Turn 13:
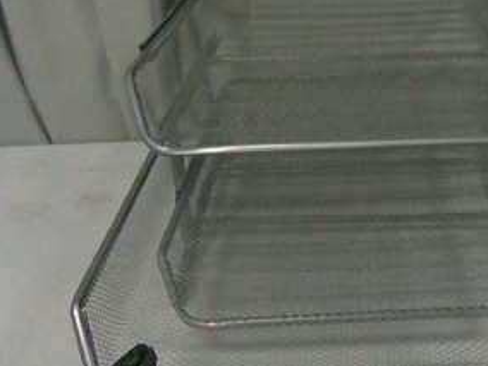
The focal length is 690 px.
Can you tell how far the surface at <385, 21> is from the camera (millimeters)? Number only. 684
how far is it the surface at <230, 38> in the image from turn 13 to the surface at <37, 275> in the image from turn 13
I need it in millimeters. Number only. 298
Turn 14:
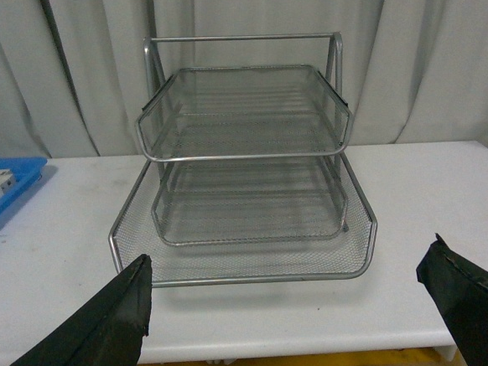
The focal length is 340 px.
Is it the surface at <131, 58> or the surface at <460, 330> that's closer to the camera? surface at <460, 330>
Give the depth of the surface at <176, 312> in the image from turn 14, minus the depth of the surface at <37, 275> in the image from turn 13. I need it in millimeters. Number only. -200
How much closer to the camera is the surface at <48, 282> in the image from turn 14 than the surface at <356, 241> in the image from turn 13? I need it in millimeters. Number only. 127
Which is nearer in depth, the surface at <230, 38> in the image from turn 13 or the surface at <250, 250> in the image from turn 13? surface at <250, 250> in the image from turn 13
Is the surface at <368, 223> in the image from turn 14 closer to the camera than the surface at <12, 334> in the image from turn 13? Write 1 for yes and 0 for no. 1
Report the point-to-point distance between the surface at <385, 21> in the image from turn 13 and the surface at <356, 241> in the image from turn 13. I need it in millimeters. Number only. 243
